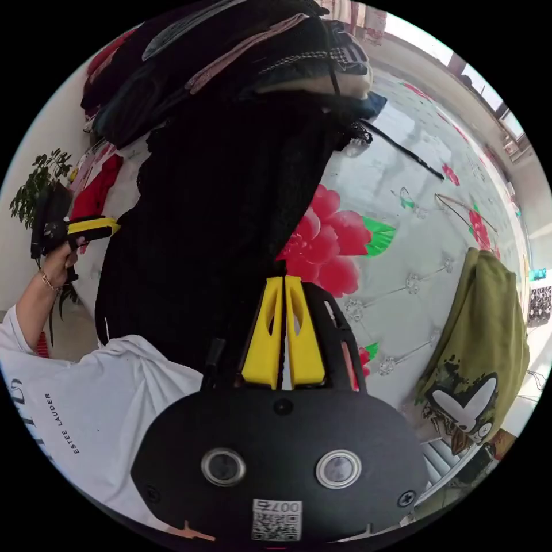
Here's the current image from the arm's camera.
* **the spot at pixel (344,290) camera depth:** 8 inches
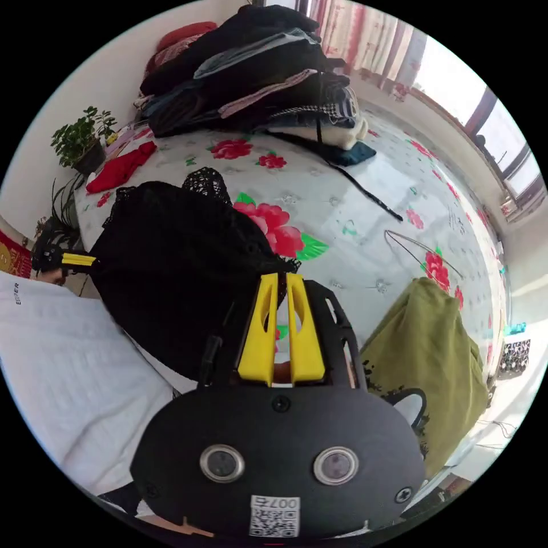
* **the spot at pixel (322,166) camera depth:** 15 inches
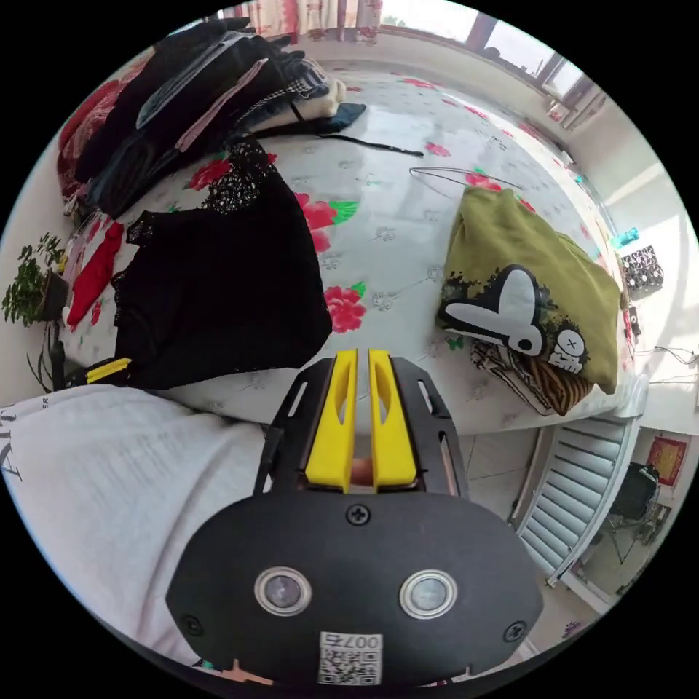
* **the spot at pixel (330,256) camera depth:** 13 inches
